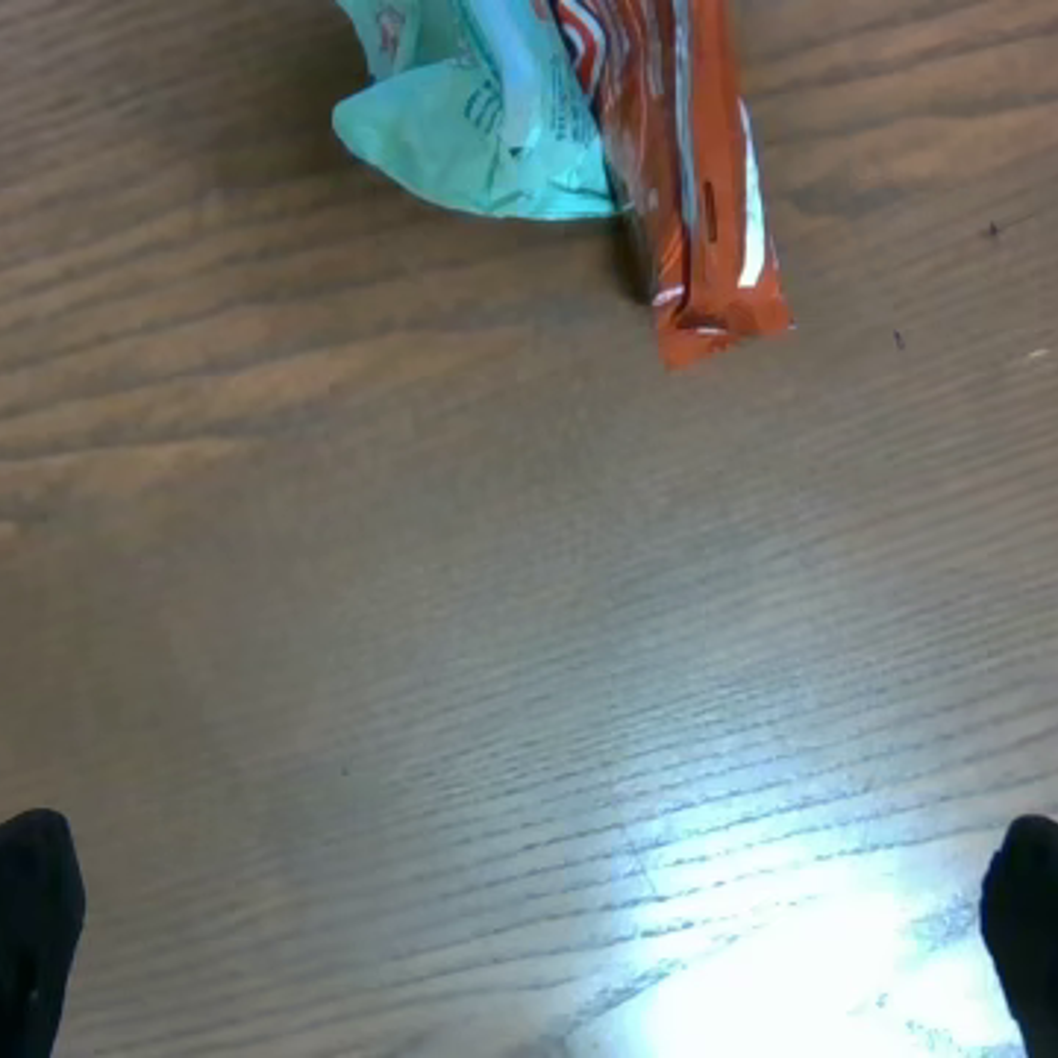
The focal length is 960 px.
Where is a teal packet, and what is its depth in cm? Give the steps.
Position in the image: (468, 121)
Edges: (336, 110), (589, 110)
Size in pixels = 589 - 336 = 253 px
Actual size ≈ 6.4 cm
Distance from the camera = focal length * actual size / size in pixels = 960 * 6.4 / 253 = 24.3 cm
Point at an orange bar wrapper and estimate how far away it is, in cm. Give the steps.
Position in the image: (715, 312)
Edges: (615, 184), (750, 143)
Size in pixels = sqrt((750 - 615)^2 + (184 - 143)^2) = 141 px
Actual size ≈ 3.4 cm
Distance from the camera = focal length * actual size / size in pixels = 960 * 3.4 / 141 = 23.1 cm
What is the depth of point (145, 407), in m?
0.27
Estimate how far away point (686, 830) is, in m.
0.27
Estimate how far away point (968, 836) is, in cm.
27.0
